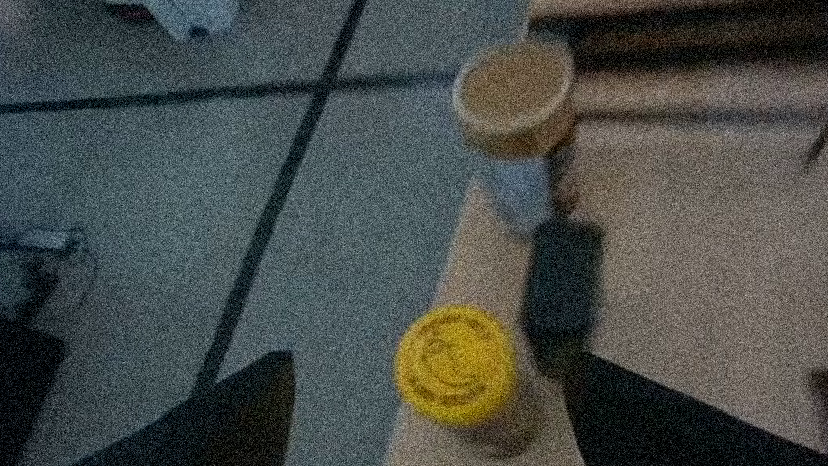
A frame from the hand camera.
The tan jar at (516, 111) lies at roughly 0.248 meters from the camera.
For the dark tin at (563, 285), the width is 0.032 meters.
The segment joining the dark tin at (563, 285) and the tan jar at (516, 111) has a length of 0.089 meters.
